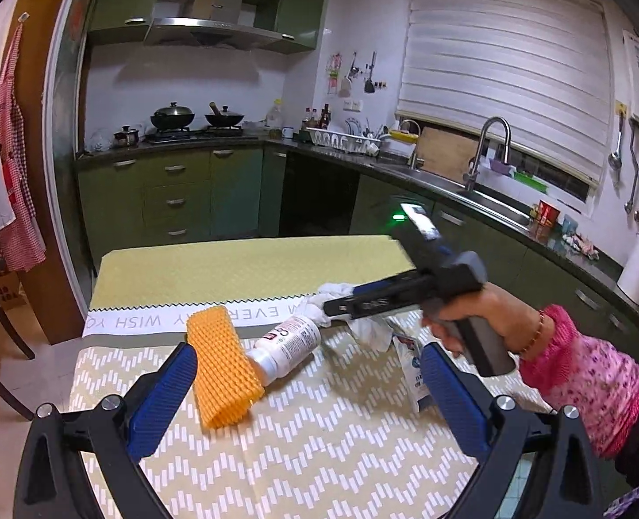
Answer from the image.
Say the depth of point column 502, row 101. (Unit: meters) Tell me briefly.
Along the camera's viewing axis, point column 502, row 101 is 1.061 m out.
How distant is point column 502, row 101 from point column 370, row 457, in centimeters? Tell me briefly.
Taking depth into account, point column 370, row 457 and point column 502, row 101 are 168.5 cm apart.
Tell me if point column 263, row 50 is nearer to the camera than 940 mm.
No
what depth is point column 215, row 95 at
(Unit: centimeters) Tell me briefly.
The distance from the camera to point column 215, row 95 is 178.2 cm.
